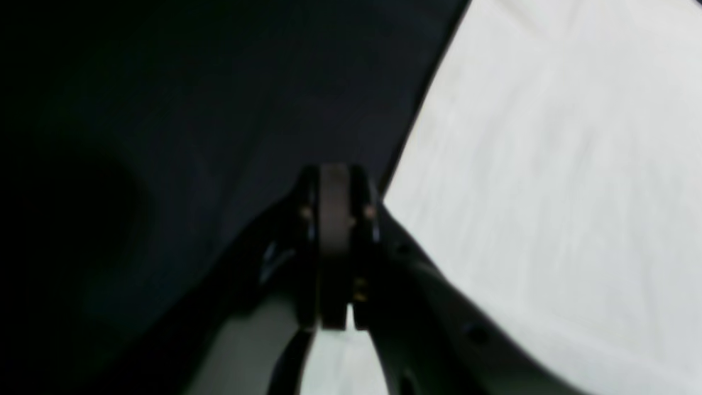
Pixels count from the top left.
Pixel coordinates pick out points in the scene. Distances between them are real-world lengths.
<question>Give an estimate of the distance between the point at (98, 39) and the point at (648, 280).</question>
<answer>It's about 0.332 metres.</answer>
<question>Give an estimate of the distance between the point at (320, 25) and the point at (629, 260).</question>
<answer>It's about 0.230 metres.</answer>
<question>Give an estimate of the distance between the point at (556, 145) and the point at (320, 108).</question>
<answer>It's about 0.148 metres.</answer>
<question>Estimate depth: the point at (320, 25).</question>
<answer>It's about 0.214 metres away.</answer>
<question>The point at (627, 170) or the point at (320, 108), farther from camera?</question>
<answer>My answer is the point at (627, 170).</answer>
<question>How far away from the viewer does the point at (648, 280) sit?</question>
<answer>0.242 metres, roughly.</answer>
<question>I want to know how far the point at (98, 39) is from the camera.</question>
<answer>The camera is 0.178 metres from the point at (98, 39).</answer>
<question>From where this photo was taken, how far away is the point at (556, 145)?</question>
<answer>The point at (556, 145) sits about 0.244 metres away.</answer>
